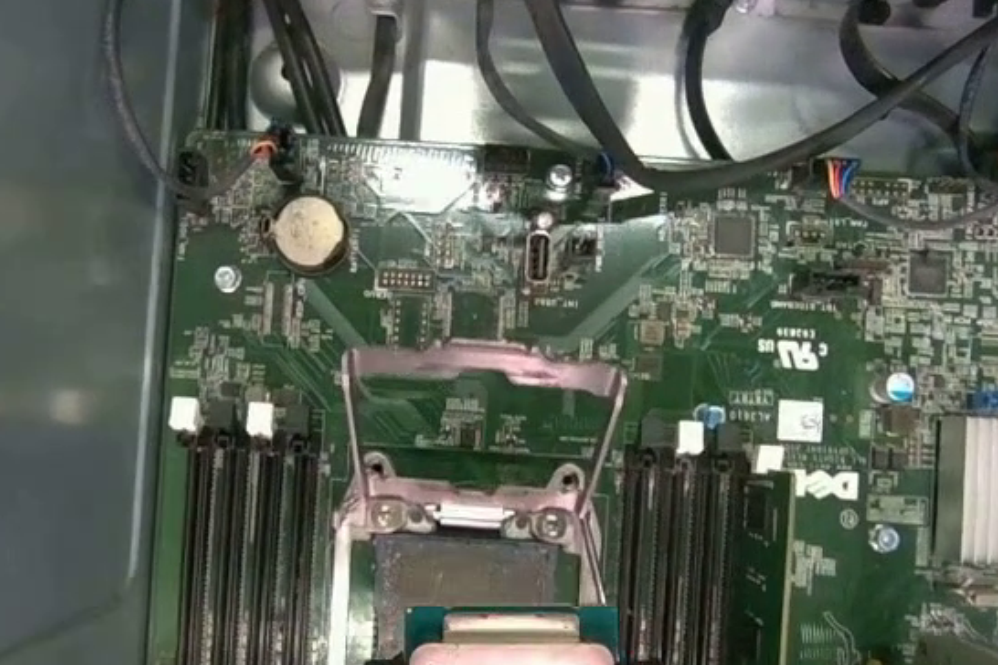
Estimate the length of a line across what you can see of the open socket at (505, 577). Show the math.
Actual size ≈ 5.9 cm
Edges: (373, 596), (578, 568)
Size in the image = √((578 - 373)² + (596 - 568)²) = 207 px
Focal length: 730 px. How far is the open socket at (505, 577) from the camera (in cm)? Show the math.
Depth = focal length × actual size / size in the image = 730 × 5.9 / 207 = 20.8 cm
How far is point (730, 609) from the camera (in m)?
0.21
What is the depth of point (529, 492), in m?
0.21
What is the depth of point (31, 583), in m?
0.16
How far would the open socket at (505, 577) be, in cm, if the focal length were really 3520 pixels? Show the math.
Depth = focal length × actual size / size in the image = 3520 × 5.9 / 207 = 100.3 cm
